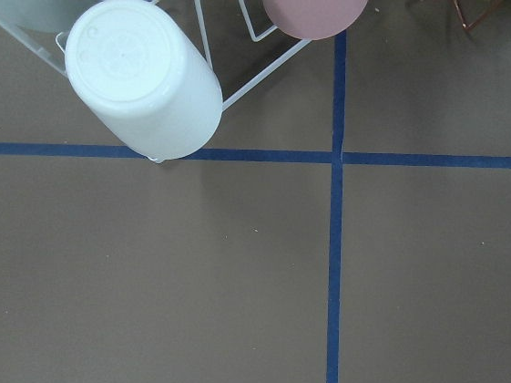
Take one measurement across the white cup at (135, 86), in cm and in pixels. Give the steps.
Physical size ≈ 5.9 cm
Edge pixels: (99, 119), (188, 38)
Apparent size = √((188 - 99)² + (119 - 38)²) = 120 px
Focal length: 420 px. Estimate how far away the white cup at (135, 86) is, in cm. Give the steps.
Distance = focal length × physical size / apparent size = 420 × 5.9 / 120 = 20.6 cm
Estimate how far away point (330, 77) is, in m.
0.358
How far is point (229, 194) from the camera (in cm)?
35.6
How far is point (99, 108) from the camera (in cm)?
19.9
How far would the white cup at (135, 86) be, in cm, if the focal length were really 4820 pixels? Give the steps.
Distance = focal length × physical size / apparent size = 4820 × 5.9 / 120 = 237.0 cm
